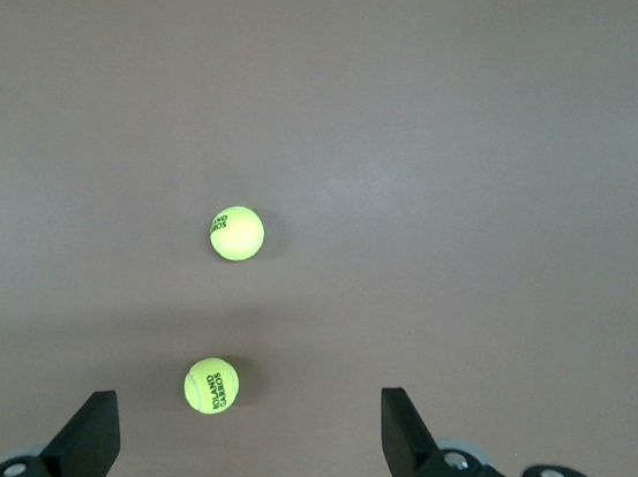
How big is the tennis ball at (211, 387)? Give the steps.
Real size ≈ 6.6 cm
Edge pixels: (211, 358), (211, 414)
Size in the image = 414 - 358 = 56 px
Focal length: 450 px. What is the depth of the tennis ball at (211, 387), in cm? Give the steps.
Distance = focal length * real size / size in the image = 450 * 6.6 / 56 = 53.0 cm
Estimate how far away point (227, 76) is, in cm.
60.2
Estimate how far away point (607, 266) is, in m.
0.588
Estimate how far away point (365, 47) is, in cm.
59.8
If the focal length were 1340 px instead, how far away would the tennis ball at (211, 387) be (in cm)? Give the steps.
Distance = focal length * real size / size in the image = 1340 * 6.6 / 56 = 157.9 cm
